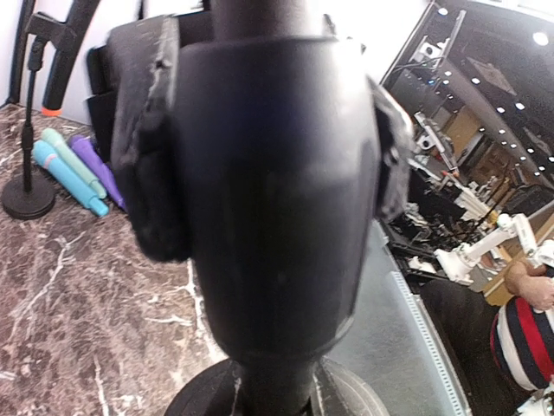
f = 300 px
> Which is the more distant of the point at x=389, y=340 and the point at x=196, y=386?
point at x=389, y=340
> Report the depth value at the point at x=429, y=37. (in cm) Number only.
66.5
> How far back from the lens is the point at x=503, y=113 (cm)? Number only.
381.7
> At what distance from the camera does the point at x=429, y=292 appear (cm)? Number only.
78.9
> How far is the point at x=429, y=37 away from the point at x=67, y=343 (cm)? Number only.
104.2
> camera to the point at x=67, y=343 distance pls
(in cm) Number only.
29.5
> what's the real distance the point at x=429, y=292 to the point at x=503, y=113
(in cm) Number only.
500.4
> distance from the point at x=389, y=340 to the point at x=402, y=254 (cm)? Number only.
39.1
